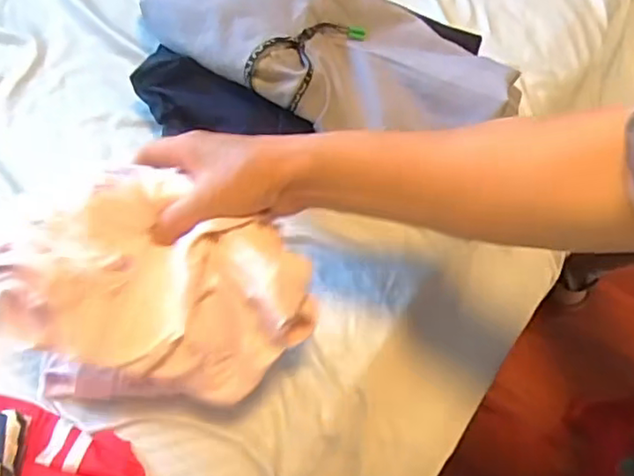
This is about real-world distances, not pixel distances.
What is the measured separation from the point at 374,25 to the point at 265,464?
0.389 meters

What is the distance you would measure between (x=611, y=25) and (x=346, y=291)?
0.472 metres

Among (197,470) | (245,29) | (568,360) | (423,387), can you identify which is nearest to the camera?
(197,470)

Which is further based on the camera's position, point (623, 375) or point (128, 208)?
point (623, 375)

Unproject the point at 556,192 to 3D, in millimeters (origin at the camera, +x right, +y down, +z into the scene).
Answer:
(144, -27, 369)

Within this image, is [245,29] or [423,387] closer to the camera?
[245,29]

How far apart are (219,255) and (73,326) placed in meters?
0.103

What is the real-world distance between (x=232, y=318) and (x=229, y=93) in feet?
0.732

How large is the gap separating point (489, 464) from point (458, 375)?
46.6 cm

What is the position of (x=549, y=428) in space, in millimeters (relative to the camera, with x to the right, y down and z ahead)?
(370, 305, 981)

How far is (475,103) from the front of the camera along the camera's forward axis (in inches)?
19.54

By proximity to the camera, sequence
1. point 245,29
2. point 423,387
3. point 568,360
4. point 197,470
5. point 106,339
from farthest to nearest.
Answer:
point 568,360, point 423,387, point 245,29, point 197,470, point 106,339

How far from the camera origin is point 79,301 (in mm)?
379

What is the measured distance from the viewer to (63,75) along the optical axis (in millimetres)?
597

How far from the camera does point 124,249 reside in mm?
399

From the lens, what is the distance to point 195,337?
40.2 centimetres

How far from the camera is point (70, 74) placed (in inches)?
23.49

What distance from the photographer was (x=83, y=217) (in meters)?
0.392

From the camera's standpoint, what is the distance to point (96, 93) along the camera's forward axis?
592mm

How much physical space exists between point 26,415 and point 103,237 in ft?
0.510

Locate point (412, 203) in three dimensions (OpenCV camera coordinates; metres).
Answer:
(0.061, -0.022, 0.392)

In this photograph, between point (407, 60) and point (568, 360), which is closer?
point (407, 60)

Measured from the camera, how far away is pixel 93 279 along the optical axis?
384 millimetres
